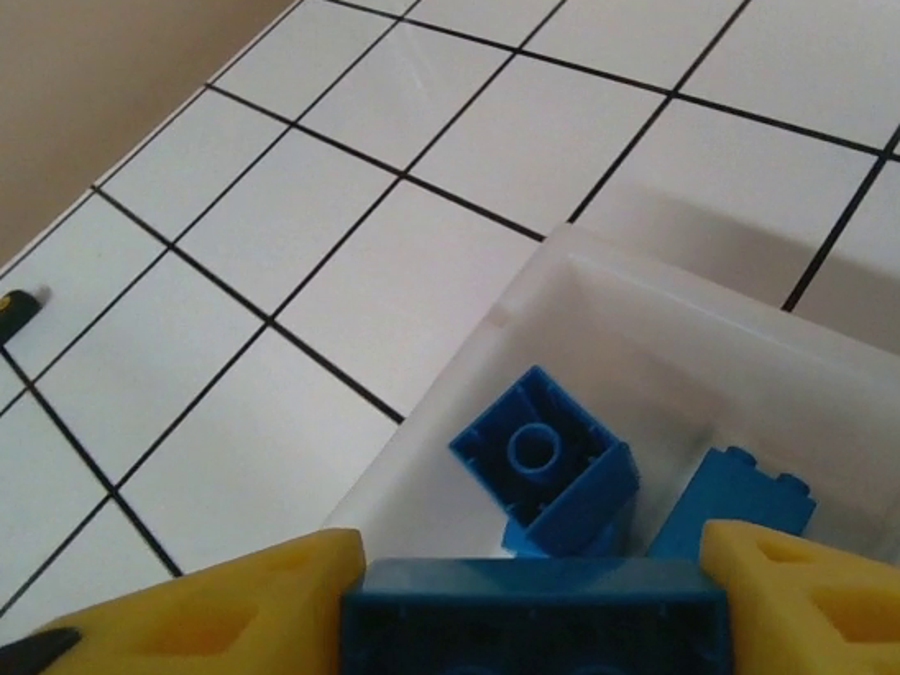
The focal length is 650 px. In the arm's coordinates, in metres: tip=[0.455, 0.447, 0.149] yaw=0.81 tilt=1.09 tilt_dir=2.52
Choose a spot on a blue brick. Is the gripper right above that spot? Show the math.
Blue brick: pixel (557, 633)
Where the gripper would land: (529, 560)
Offset right in the picture ~ 0.006 m
Offset up in the picture ~ -0.012 m
Picture right, in the arm's axes = (cos(yaw), sin(yaw)) = (cos(0.81), sin(0.81)) = (0.689, 0.724)
Picture up, in the arm's axes = (-sin(yaw), cos(yaw)) = (-0.724, 0.689)
Move = offset right * picture right + offset up * picture up = 0.006 * (0.689, 0.724) + (-0.012) * (-0.724, 0.689) = (0.013, -0.004) m
Goal = tip + move = (0.455, 0.447) + (0.013, -0.004) = (0.468, 0.443) m
Distance to move = sqrt(0.013**2 + (-0.004)**2) = 0.014 m
Lined up (within 0.02 m)? 0.014 < 0.02, so yes
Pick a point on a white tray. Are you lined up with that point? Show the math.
White tray: pixel (685, 363)
Where the gripper would land: (529, 560)
Offset right in the picture ~ 0.027 m
Offset up in the picture ~ 0.073 m
Picture right, in the arm's axes = (cos(yaw), sin(yaw)) = (cos(0.81), sin(0.81)) = (0.689, 0.724)
Picture up, in the arm's axes = (-sin(yaw), cos(yaw)) = (-0.724, 0.689)
Move = offset right * picture right + offset up * picture up = 0.027 * (0.689, 0.724) + 0.073 * (-0.724, 0.689) = (-0.034, 0.070) m
Goal = tip + move = (0.455, 0.447) + (-0.034, 0.070) = (0.421, 0.517) m
Distance to move = sqrt((-0.034)**2 + 0.070**2) = 0.078 m
Lined up (within 0.02 m)? 0.078 >= 0.02, so no
